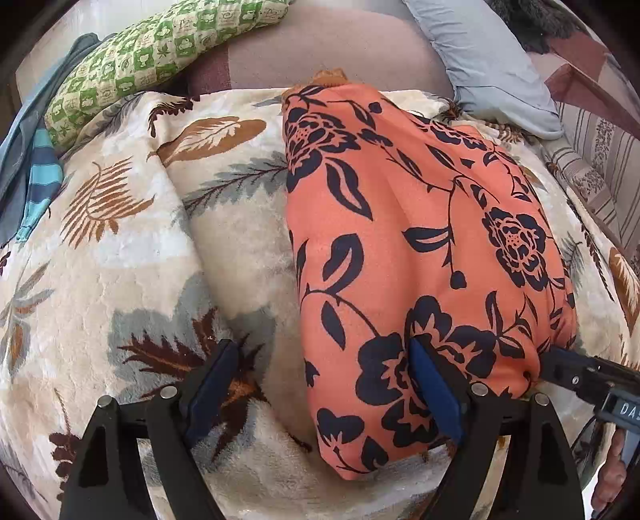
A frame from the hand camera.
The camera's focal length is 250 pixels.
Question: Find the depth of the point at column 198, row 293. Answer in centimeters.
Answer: Around 13.6cm.

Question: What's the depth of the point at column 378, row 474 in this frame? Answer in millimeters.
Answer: Close to 91mm.

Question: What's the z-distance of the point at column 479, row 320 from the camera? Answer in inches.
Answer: Its depth is about 4.1in.

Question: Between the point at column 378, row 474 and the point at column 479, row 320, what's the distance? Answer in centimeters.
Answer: My estimate is 9.3cm.

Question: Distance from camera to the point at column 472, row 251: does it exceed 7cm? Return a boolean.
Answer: true

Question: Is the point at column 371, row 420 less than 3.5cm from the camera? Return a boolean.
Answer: false

